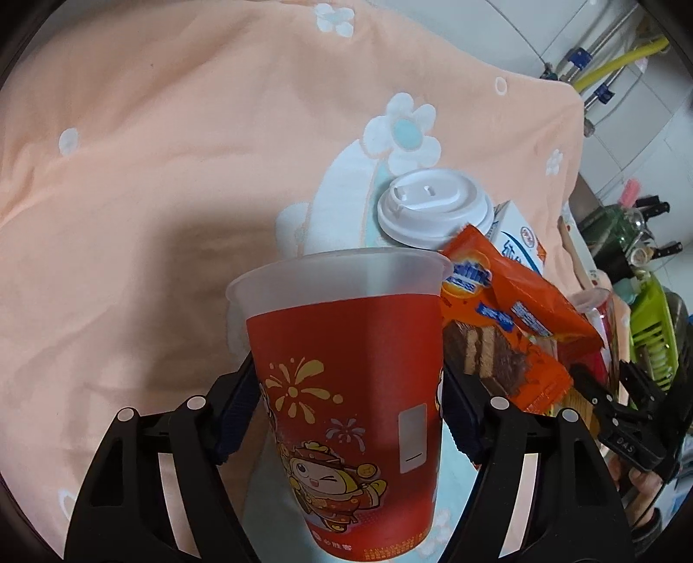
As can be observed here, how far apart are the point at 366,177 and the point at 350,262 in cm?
17.5

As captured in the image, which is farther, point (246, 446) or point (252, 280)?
point (246, 446)

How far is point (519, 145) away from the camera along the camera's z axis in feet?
0.876

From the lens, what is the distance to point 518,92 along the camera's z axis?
0.231 m

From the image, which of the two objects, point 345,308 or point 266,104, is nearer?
point 345,308

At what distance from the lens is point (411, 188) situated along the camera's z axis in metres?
0.193

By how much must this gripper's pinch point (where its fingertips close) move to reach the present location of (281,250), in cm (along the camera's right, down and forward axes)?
(-4.1, -5.3, 3.1)

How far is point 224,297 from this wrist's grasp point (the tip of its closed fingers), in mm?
71

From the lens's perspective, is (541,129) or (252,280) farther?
(541,129)

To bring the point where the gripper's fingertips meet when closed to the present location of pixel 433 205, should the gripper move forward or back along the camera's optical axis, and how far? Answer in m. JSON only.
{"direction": "forward", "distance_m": 0.046}

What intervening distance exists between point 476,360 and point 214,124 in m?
0.216

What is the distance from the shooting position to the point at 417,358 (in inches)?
3.01

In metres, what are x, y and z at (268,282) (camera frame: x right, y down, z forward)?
(-0.024, 0.001, 0.076)

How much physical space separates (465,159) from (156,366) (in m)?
0.346

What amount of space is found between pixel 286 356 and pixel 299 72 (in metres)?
0.192

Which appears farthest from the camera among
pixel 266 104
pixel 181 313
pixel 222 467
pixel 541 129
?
pixel 541 129

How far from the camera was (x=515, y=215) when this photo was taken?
0.578ft

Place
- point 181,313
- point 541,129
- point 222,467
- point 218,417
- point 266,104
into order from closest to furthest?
point 218,417
point 222,467
point 181,313
point 266,104
point 541,129

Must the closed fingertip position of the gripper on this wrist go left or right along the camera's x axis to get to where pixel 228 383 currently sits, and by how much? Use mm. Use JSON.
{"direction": "left", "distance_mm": 44}

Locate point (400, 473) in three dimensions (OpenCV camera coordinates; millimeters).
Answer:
(17, 63, 69)

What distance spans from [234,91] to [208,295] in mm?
141

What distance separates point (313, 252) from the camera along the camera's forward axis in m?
0.170

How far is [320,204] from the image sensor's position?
190mm

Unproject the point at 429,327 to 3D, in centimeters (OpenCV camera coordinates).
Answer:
(2.6, 1.5, 8.2)

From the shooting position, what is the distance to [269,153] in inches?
7.13

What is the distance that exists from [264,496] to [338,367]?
93 mm

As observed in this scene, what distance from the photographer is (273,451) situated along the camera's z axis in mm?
107
